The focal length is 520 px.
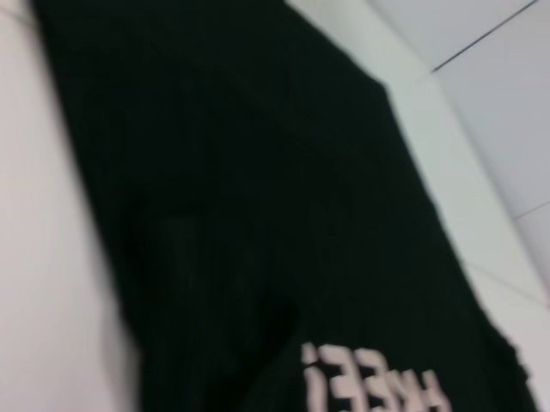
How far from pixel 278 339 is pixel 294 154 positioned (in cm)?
18.3

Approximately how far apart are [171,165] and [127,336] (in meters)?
0.112

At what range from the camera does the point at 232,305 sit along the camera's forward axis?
0.276 m

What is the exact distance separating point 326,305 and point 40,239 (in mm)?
195

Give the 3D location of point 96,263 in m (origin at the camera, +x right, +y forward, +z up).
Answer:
(-0.076, 0.233, -0.024)

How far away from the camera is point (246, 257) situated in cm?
30.9

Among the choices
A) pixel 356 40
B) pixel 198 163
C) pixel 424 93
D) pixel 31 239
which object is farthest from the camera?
pixel 424 93

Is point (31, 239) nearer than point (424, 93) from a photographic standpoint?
Yes

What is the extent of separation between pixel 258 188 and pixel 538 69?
830 millimetres

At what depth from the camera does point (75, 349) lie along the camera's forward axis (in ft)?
0.673

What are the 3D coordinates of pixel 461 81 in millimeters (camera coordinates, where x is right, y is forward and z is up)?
(390, 1070, 260)

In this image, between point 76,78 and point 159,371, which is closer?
point 159,371

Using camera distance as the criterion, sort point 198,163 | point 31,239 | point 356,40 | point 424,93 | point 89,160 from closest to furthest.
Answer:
point 31,239, point 89,160, point 198,163, point 356,40, point 424,93

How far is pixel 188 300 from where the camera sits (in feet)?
0.808

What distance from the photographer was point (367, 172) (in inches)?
21.09

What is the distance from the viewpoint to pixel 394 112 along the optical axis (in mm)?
726

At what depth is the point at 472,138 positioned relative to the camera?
1036mm

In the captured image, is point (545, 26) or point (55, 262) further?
point (545, 26)

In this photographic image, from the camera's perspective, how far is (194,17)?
1.381 ft

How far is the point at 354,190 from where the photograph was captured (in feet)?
1.601

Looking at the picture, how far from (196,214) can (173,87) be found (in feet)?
0.329

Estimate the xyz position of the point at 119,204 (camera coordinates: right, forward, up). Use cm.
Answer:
(-7.3, 25.6, 0.2)

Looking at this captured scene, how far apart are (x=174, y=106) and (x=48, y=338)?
18.1 cm
